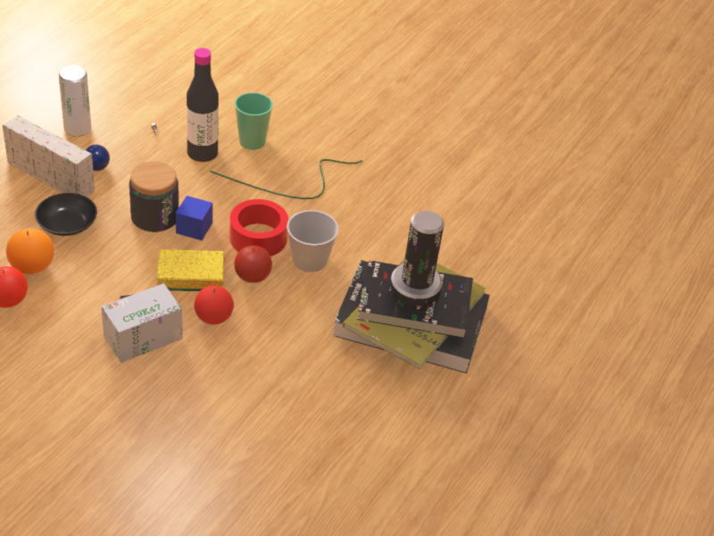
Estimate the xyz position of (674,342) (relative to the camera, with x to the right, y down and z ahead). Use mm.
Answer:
(550, 129, 2082)

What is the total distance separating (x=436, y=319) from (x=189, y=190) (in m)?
0.572

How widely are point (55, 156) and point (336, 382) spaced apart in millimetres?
672

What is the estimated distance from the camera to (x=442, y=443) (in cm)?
188.0

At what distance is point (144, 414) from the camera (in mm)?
1869

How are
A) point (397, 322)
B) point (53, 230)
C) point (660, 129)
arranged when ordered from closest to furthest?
point (397, 322), point (53, 230), point (660, 129)

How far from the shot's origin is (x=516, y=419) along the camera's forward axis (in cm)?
192.8

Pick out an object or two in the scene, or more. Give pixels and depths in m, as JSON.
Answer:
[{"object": "box", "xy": [142, 322], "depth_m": 1.905}, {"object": "bottle", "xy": [203, 111], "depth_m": 2.230}]

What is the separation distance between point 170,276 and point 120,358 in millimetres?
185

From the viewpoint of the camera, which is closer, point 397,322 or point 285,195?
point 397,322

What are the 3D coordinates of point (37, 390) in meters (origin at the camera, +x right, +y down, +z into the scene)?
(-0.501, 0.192, 1.883)

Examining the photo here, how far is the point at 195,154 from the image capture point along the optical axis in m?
2.304

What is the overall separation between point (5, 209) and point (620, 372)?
1124 mm

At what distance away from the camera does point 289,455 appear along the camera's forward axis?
183.8 cm

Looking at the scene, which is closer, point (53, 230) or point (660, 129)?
point (53, 230)

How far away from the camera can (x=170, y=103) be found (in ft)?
7.998

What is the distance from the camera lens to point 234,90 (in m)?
2.487

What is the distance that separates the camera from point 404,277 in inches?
77.29
